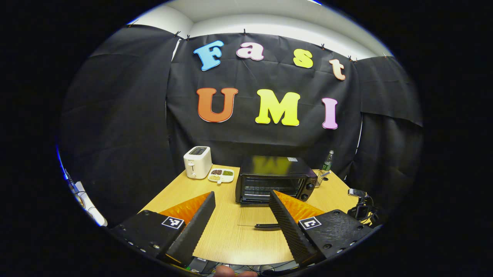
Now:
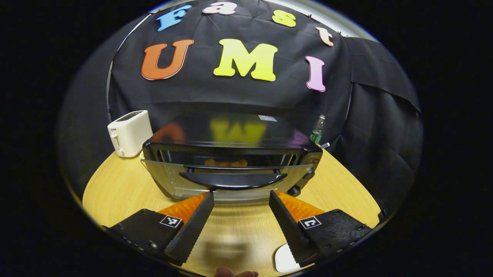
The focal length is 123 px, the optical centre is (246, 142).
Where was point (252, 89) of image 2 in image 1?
[282, 133]
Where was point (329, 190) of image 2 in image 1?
[330, 201]
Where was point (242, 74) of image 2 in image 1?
[275, 121]
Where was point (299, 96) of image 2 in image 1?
[316, 135]
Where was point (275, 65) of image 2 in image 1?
[298, 112]
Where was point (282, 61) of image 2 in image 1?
[304, 106]
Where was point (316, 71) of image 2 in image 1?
[330, 111]
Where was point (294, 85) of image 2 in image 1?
[313, 127]
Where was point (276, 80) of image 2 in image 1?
[299, 125]
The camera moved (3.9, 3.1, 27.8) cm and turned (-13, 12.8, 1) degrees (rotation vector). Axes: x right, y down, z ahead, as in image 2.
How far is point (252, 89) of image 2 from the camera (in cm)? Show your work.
Match in image 1: (282, 133)
Lens distortion: too large to triangulate
Estimated depth ≈ 56.1 cm
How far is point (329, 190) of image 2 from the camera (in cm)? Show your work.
Match in image 1: (330, 201)
Lens distortion: too large to triangulate
Estimated depth ≈ 30.6 cm
